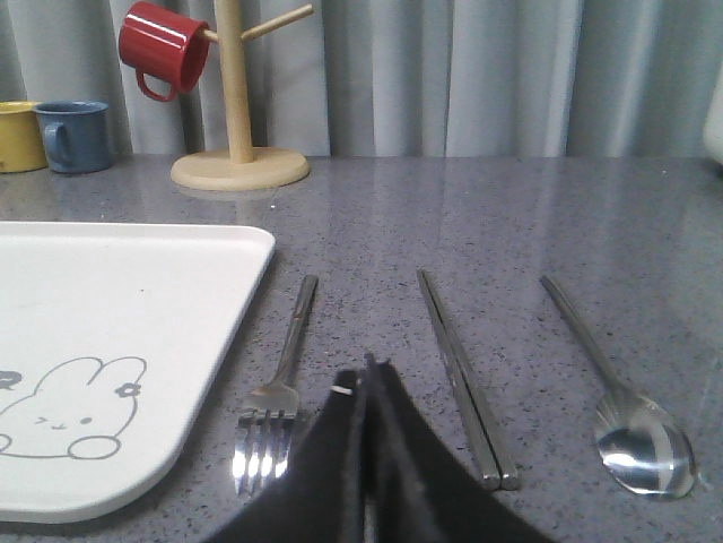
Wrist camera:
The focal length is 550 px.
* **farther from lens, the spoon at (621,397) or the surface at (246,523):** The spoon at (621,397)
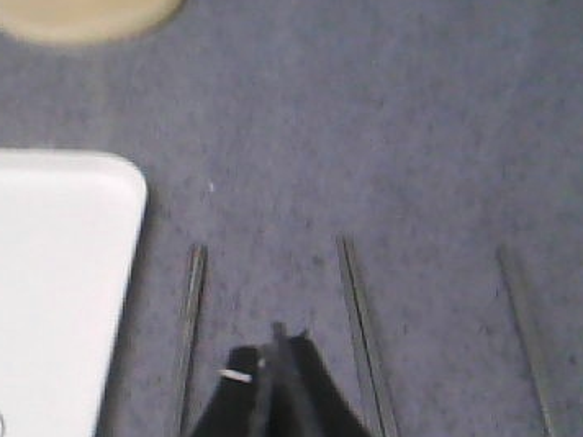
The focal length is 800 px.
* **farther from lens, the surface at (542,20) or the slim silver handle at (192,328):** The surface at (542,20)
